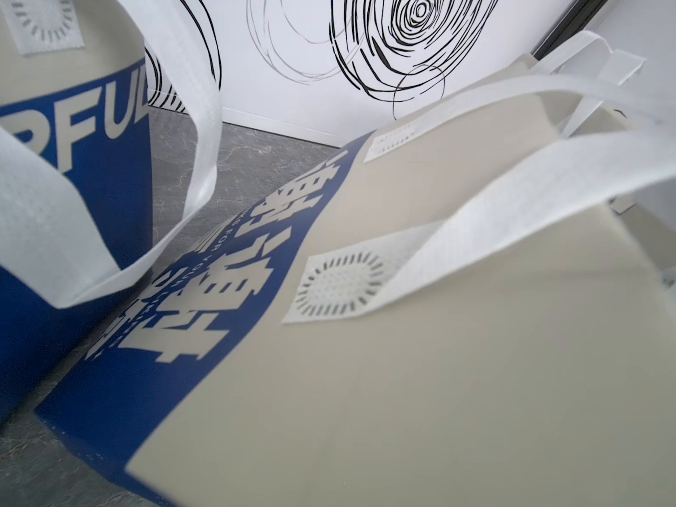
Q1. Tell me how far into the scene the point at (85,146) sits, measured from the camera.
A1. 4.9 inches

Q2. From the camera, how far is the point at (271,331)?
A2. 3.0 inches

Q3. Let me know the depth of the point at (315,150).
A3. 21.7 inches

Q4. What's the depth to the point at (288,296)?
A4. 3.3 inches

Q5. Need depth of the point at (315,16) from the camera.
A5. 18.0 inches

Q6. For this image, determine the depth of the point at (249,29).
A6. 17.1 inches

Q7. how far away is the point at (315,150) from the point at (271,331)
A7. 20.4 inches

